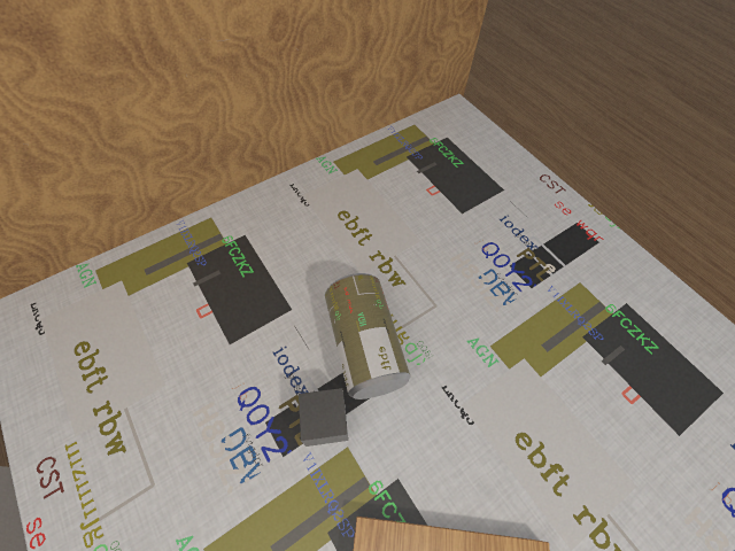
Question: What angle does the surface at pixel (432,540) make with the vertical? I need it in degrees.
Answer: Around 90°.

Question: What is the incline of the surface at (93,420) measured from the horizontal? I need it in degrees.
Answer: Around 0°.

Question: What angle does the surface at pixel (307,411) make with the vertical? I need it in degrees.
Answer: Around 90°.

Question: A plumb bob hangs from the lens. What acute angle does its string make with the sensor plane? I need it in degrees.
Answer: Around 60°.

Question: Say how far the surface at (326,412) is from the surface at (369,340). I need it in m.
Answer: Around 0.080 m.

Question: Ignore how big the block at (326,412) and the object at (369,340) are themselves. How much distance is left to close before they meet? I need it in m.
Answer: Around 0.004 m.

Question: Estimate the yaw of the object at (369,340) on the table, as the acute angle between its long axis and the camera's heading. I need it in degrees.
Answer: Around 17°.

